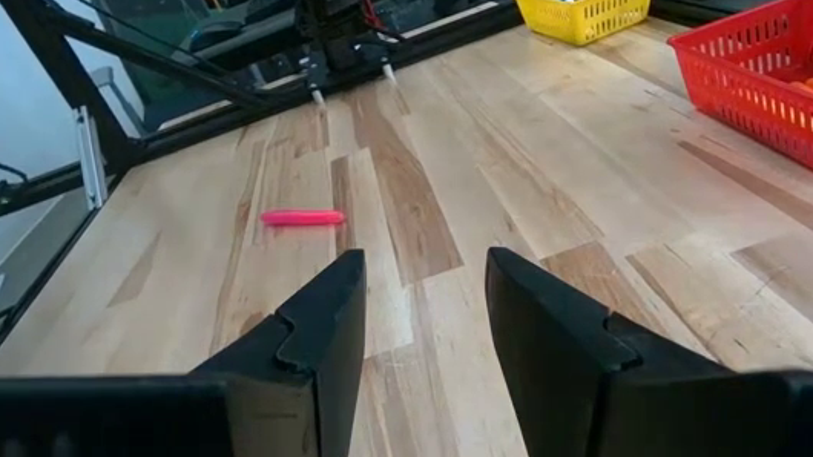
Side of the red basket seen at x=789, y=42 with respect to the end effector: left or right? Right
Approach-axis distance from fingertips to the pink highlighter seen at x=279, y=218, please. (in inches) 12.4 in
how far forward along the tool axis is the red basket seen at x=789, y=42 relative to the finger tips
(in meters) 0.302 m
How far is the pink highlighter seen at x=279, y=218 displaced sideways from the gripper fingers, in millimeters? Left: 104 mm
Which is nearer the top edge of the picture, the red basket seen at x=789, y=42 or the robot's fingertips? The red basket seen at x=789, y=42
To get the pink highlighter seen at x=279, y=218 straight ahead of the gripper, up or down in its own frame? Down
